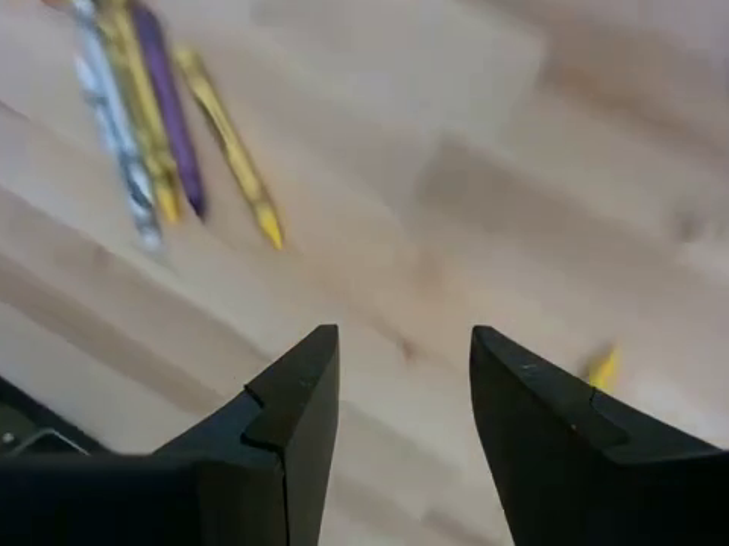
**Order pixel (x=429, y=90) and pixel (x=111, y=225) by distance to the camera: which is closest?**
pixel (x=429, y=90)

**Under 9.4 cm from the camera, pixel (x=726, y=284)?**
no

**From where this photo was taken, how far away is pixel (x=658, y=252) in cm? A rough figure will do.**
17

